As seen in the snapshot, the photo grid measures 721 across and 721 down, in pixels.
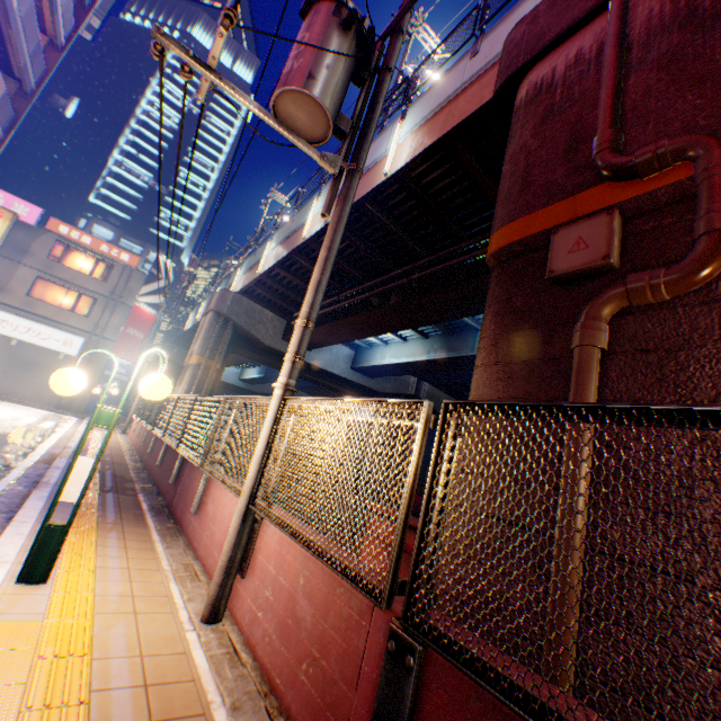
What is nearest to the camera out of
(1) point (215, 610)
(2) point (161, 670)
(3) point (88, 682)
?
(3) point (88, 682)

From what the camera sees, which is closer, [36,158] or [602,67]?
[602,67]

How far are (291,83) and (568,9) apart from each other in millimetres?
4191

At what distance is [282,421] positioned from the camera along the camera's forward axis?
3889 mm

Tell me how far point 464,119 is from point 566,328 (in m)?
6.57

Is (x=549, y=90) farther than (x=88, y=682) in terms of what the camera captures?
Yes

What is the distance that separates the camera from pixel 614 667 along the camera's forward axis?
7.87ft

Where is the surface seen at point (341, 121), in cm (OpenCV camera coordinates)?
(-24, -315, 474)

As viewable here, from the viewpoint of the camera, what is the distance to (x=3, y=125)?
55.0 ft

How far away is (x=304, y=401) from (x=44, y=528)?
2700 millimetres

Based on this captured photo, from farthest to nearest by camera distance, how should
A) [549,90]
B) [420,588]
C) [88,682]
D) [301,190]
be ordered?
[301,190], [549,90], [88,682], [420,588]

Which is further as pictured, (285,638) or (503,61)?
(503,61)

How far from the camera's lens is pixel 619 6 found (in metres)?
4.06

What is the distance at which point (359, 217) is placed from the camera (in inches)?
492

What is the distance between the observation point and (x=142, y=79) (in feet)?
182

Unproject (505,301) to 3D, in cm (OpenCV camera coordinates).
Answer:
(171, -70, 425)

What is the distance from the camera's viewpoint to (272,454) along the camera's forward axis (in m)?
3.83

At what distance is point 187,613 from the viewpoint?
353cm

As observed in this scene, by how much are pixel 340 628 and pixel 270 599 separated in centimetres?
106

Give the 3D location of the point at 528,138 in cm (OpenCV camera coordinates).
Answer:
(227, -300, 486)

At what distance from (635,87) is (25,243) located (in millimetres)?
34167

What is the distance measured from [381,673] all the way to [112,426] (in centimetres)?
341

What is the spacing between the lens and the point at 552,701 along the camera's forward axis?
1.63 meters
